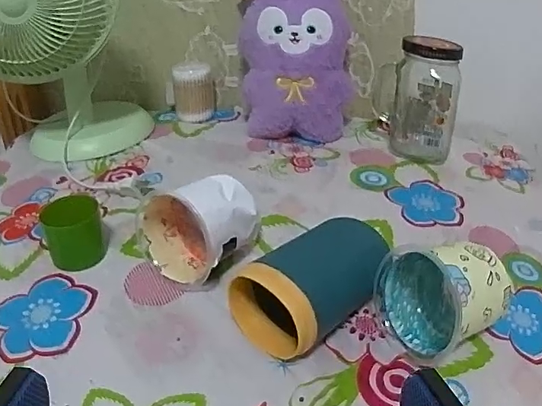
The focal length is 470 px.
> If your backpack had only a little room left, which would be easier to squeeze in: the green cup or the purple plush?
The green cup.
> If the green desk fan were slid straight up to the top edge of the photo, would it still be in the right half?
No.
> If things can only be pushed rightward in the camera's view, which of the green cup or the purple plush should be pushed to widen the gap between them?
The purple plush.
> Holding which one near the lens would still let the robot see more of the scene, the purple plush or the green cup?
The green cup.
> Would moving the green cup rightward in the camera view bring it horizontally closer to the purple plush?
Yes.
> If paint floods the photo upward from the bottom, does the green cup stay clear of it longer than the purple plush?
No.
